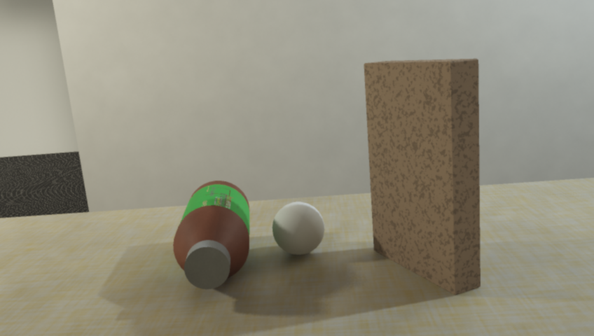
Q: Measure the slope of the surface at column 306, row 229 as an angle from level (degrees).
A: ~77°
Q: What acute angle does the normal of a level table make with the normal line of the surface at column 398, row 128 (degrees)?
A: ~90°
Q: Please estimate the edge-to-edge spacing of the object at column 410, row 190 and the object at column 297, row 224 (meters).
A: ~0.039 meters
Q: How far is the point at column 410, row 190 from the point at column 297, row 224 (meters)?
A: ~0.094 meters
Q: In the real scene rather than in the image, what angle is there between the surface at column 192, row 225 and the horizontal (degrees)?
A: ~39°
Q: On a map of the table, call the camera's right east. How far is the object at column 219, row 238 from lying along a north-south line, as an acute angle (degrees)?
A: ~4°
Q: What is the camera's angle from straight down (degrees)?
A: ~78°
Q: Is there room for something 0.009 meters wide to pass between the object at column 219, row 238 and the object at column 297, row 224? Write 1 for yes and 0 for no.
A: 1
